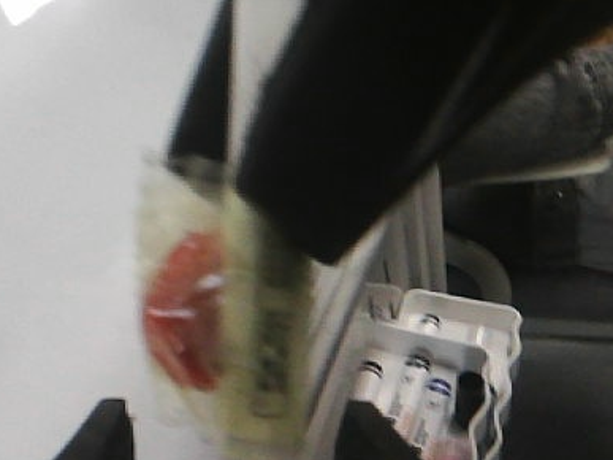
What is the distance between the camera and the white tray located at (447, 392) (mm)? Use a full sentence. The distance between the lens and the white tray located at (447, 392) is 455 millimetres.
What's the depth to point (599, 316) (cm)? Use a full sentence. Point (599, 316) appears at a camera distance of 92.5 centimetres.
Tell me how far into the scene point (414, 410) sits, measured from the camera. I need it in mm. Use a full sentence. The camera sees point (414, 410) at a depth of 449 millimetres.
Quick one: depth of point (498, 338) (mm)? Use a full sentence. Point (498, 338) sits 597 millimetres from the camera.
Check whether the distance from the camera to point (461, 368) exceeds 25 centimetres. yes
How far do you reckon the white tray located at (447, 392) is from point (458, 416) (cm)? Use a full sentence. Measured point to point, the white tray located at (447, 392) and point (458, 416) are 1.7 centimetres apart.
